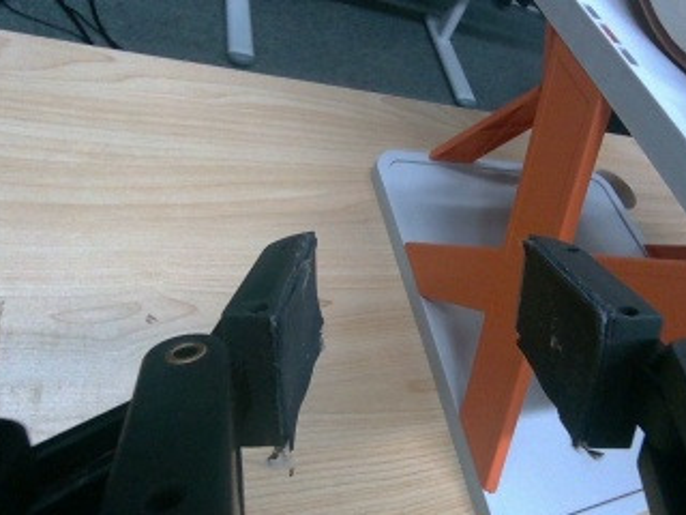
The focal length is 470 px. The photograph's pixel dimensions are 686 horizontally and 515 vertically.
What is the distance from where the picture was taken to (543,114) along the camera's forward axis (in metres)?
0.183

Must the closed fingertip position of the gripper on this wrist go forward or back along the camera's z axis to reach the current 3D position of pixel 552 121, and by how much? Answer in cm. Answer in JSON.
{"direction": "forward", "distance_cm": 6.7}

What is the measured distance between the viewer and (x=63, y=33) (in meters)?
1.187

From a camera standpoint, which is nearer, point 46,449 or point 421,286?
point 46,449

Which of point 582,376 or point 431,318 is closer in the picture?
point 582,376

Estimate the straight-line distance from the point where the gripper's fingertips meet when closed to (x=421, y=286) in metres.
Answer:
0.163

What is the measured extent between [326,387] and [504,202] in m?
0.205

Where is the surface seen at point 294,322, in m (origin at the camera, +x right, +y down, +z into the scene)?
(-0.009, 0.012, 0.090)

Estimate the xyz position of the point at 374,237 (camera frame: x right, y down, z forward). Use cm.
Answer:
(2.1, -1.3, 30.3)

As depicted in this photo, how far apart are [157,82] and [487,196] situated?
246 millimetres

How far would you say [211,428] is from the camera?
0.192 ft

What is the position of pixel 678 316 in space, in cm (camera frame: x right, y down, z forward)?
(10.2, 1.8, 13.4)

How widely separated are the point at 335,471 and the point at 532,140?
6.77 inches

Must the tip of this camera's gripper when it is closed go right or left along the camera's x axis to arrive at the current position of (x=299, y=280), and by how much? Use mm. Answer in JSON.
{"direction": "left", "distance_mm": 27}

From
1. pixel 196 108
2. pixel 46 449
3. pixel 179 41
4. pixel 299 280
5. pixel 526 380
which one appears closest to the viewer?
pixel 46 449

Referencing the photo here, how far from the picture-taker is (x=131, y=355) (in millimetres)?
219

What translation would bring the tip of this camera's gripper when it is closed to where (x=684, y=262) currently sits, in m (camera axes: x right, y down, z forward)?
(0.086, -0.006, 0.021)

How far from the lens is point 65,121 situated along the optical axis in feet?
0.921

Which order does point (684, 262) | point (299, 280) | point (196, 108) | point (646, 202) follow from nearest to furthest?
point (299, 280)
point (684, 262)
point (196, 108)
point (646, 202)

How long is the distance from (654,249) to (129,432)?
0.429 m

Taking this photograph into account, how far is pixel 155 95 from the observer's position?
0.314m

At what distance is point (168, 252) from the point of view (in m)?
0.253

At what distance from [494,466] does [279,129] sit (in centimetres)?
25.1

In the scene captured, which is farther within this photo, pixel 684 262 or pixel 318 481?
pixel 318 481

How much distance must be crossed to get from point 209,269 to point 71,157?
0.100 metres

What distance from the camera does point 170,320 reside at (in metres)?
0.233

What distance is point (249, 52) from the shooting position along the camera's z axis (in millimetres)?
1312
